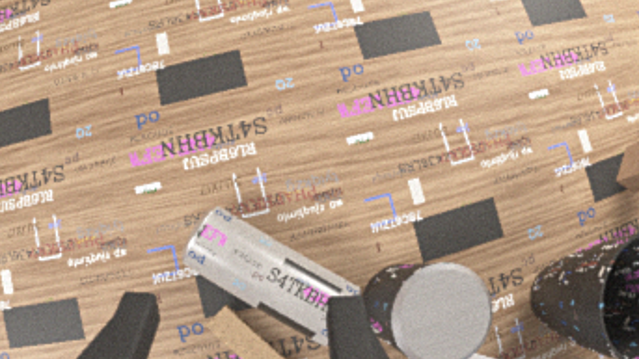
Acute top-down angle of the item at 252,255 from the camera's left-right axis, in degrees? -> 29
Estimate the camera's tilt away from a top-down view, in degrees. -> 11
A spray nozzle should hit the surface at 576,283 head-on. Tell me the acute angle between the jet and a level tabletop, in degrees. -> 5
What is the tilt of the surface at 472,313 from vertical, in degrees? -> 90
